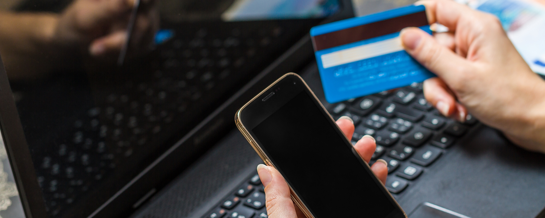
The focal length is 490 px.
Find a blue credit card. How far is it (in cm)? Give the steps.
Position in the image: (368, 53)
Opposite edges: (320, 71), (431, 31)
Span in the image = √((431 - 320)² + (71 - 31)²) = 118 px
Actual span ≈ 8.6 cm
Distance from the camera = focal length · actual span / span in the image = 490 · 8.6 / 118 = 35.7 cm
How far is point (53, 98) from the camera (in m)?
0.29
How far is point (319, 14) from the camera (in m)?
0.41
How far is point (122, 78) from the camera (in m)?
0.32
